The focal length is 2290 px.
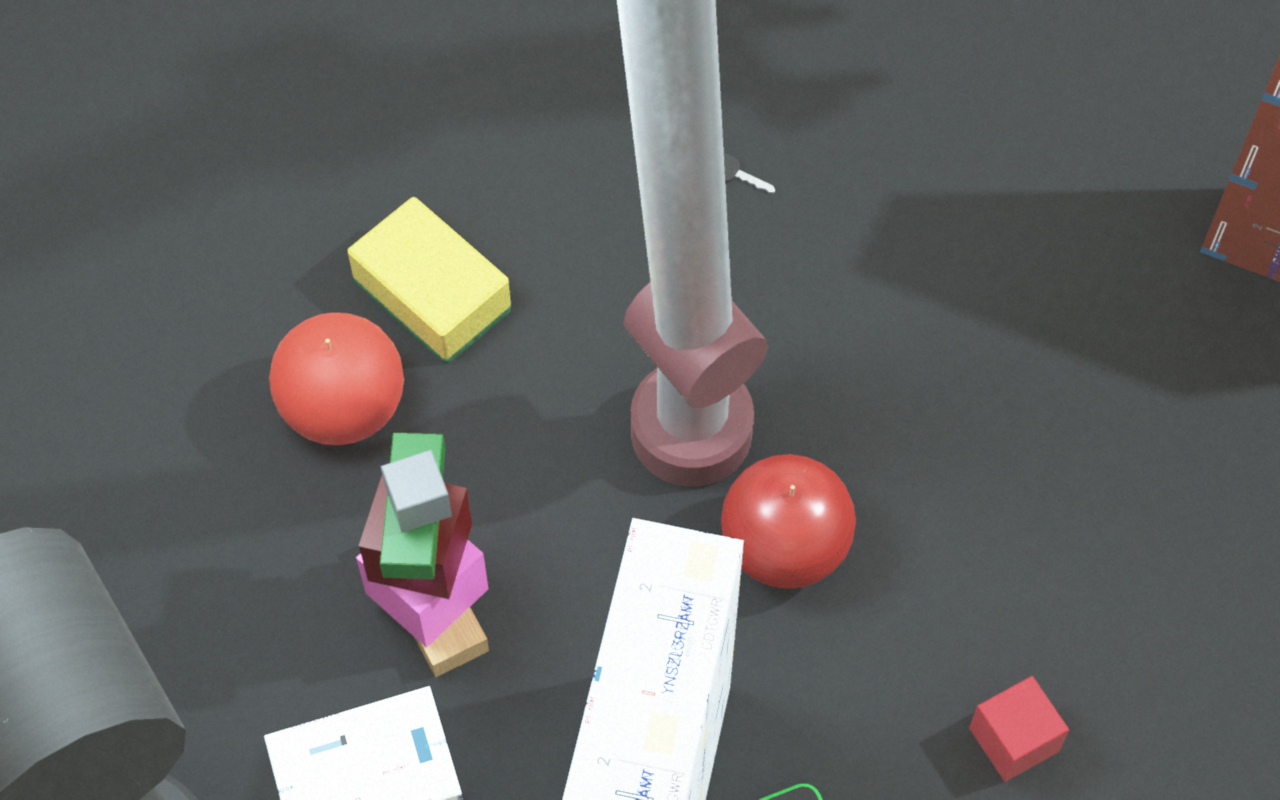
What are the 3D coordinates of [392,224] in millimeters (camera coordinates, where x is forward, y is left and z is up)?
(1497, 162, 115)

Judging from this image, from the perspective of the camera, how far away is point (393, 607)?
4.492ft

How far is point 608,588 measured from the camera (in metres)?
1.419

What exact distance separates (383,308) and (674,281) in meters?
0.322

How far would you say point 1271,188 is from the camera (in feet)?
4.742

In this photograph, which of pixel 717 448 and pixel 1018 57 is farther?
pixel 1018 57

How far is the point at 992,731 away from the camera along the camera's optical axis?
1338mm

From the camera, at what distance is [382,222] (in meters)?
1.498

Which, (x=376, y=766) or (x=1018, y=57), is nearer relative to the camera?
(x=376, y=766)

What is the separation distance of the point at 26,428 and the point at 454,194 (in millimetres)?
322

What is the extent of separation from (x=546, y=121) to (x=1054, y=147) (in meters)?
0.350

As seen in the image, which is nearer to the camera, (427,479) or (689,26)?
(689,26)

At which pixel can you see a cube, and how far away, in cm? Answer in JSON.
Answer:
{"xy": [1018, 728], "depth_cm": 133.5}

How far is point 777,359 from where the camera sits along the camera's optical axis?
1495 millimetres

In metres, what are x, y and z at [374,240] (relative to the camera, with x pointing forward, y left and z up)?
(1.491, 0.173, 0.104)

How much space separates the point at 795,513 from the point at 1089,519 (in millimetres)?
206

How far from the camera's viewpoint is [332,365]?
1407 millimetres

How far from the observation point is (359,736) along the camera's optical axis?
1203mm
